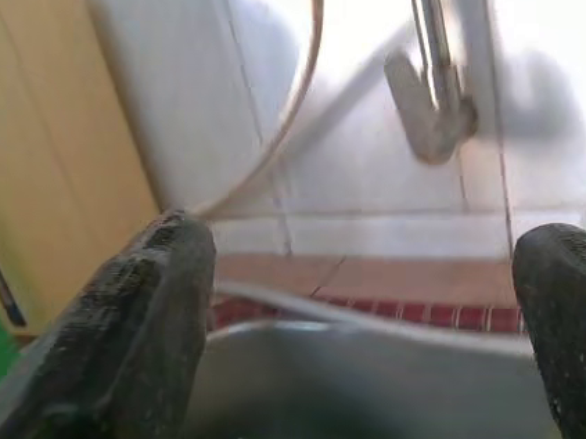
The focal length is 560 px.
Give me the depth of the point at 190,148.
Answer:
Around 50.4 centimeters.
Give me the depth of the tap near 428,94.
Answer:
Around 30.8 centimeters.
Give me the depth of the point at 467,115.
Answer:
Around 35.6 centimeters.
